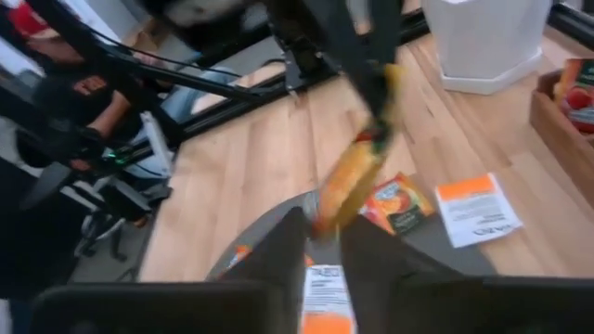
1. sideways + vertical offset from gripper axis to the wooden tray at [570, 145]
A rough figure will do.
25 centimeters right and 2 centimeters down
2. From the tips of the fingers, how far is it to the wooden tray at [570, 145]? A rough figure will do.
31 centimeters
